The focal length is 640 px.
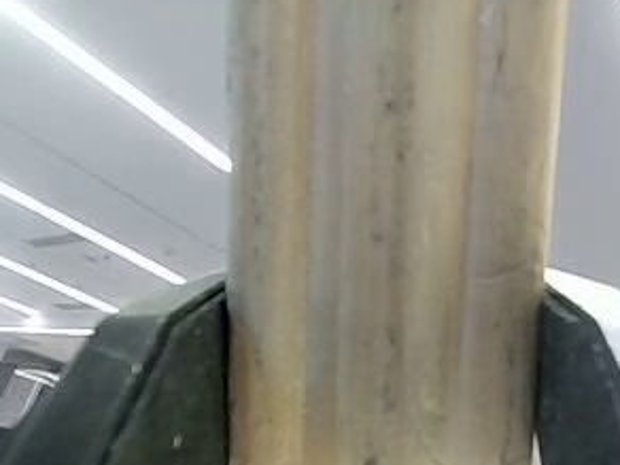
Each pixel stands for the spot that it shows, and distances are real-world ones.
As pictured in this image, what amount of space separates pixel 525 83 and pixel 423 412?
4.4cm

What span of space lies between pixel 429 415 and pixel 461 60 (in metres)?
0.045

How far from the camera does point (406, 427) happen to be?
8.2cm

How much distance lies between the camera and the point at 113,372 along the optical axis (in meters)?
0.070

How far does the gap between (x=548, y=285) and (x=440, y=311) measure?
0.015 meters

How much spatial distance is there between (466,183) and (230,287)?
35 millimetres

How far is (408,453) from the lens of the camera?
0.082 meters

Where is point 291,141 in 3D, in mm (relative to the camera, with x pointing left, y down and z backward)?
(2, -12, -85)

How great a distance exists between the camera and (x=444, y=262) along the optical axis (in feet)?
0.262

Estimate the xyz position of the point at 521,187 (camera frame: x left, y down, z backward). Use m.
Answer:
(-0.027, -0.006, -0.079)

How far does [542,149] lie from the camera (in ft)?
0.260

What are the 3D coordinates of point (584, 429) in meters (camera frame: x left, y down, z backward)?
(-0.030, 0.022, -0.067)

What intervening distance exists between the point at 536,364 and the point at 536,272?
12mm

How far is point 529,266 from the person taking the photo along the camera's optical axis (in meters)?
0.079

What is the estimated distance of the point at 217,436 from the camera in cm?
8.7

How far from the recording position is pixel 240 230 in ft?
0.288

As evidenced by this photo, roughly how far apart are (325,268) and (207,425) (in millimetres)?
25

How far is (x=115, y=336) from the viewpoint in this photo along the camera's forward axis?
7.6cm
